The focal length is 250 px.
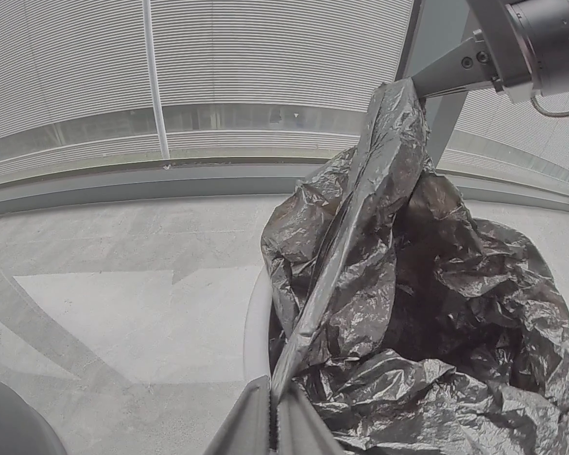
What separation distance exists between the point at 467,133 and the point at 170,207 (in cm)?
86.2

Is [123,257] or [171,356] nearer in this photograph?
[171,356]

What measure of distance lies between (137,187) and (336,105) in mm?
495

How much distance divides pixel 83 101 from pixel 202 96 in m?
0.277

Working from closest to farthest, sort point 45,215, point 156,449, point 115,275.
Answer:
point 156,449 → point 115,275 → point 45,215

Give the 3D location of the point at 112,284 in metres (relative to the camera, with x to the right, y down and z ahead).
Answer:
(-0.289, 0.091, 0.362)

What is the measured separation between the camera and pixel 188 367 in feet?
0.940

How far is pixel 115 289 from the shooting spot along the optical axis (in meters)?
0.356

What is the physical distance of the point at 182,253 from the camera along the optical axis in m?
0.431

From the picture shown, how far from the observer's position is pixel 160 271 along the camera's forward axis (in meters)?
0.397

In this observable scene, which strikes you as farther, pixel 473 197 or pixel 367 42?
pixel 473 197

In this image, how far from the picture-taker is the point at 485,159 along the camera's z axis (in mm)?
742

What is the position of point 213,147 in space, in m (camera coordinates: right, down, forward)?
(-0.167, -0.193, 0.585)

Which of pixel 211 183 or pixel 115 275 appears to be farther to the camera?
pixel 211 183

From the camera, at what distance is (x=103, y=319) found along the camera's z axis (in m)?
0.313

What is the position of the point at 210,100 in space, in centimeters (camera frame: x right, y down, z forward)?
(-15.9, -28.3, 51.7)

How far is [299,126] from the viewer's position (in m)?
0.594

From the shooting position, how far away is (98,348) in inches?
10.99

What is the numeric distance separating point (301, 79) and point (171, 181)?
36.4 cm

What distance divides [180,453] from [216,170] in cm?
53.0

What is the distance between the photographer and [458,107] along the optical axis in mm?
436

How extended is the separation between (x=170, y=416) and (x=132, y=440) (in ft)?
0.185

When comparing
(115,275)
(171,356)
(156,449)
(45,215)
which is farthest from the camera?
(45,215)
